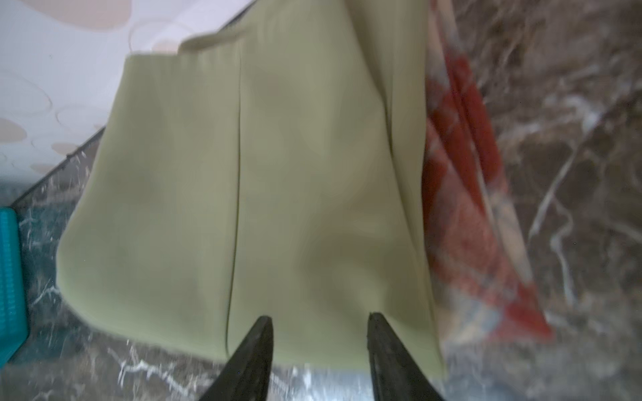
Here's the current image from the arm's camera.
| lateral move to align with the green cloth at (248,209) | 3.9 cm left |
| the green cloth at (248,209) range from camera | 12.6 cm |
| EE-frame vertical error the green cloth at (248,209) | 2.6 cm up |
